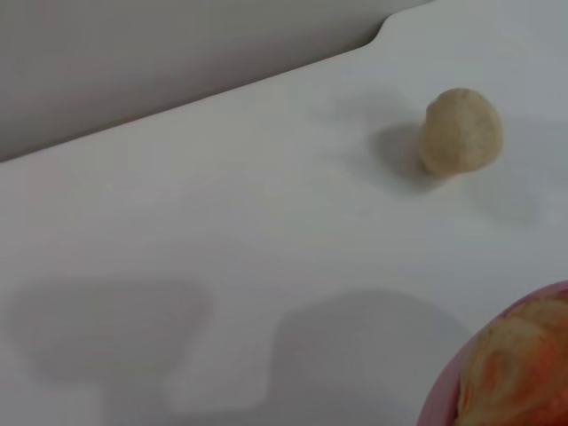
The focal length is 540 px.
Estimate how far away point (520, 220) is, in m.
0.397
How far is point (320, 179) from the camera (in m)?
0.381
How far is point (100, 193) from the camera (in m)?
0.341
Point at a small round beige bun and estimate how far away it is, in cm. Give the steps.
Pixel: (460, 141)
Opposite edges: (461, 89), (461, 172)
Size in pixels = 172 - 89 = 83 px
Actual size ≈ 5.9 cm
Distance = focal length × actual size / size in pixels = 540 × 5.9 / 83 = 38.4 cm
